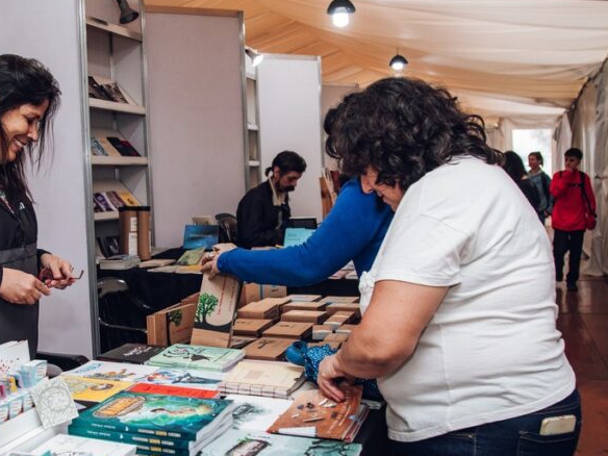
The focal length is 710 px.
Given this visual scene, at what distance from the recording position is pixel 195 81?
5.86m

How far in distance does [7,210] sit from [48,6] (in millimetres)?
1620

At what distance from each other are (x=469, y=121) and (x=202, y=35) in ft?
15.1

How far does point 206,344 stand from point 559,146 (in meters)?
15.2

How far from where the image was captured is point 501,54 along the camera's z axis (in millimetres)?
8483

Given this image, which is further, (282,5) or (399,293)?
(282,5)

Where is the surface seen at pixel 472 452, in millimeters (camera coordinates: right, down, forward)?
(342, 460, 1469)

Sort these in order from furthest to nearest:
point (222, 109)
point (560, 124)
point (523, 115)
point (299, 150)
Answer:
1. point (523, 115)
2. point (560, 124)
3. point (299, 150)
4. point (222, 109)

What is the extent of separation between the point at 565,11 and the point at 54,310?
5044mm

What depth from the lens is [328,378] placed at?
1.73 meters

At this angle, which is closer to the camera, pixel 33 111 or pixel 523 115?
pixel 33 111

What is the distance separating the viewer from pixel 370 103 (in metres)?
1.61

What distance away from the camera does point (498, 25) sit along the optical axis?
6951 millimetres

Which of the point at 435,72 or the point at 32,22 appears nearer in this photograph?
the point at 32,22

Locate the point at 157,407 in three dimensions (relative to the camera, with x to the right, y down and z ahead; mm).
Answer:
(-336, 414, 1584)

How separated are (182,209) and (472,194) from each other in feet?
14.8

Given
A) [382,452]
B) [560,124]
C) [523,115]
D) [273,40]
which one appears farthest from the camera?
[523,115]

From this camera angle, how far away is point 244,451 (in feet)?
4.80

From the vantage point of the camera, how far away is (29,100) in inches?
76.9

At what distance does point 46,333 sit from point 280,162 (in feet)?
8.37

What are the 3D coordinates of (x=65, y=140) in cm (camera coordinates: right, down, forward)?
(-114, -42, 332)

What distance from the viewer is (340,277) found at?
4192 millimetres

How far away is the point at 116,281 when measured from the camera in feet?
13.3
